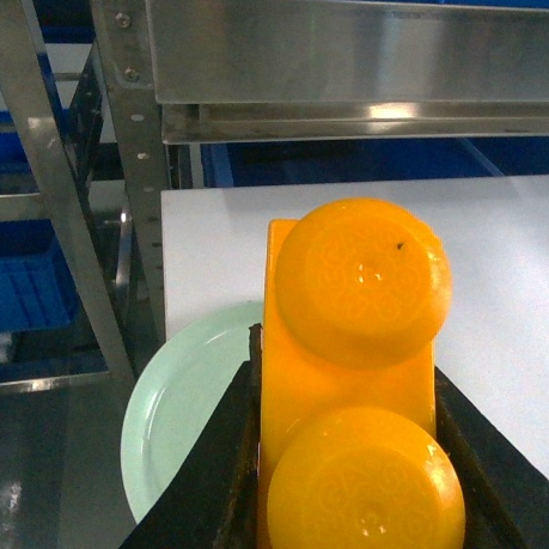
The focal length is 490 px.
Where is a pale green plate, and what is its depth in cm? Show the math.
Position in the image: (184, 419)
Edge pixels: (123, 481), (232, 305)
Apparent size = sqrt((232 - 123)^2 + (481 - 305)^2) = 207 px
True size ≈ 13.1 cm
Depth = focal length * true size / apparent size = 490 * 13.1 / 207 = 31.0 cm
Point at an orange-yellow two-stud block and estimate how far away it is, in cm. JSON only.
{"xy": [358, 335], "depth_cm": 6.8}
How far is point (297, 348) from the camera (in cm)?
7.8
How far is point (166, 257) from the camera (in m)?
0.392
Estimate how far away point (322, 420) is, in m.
0.070
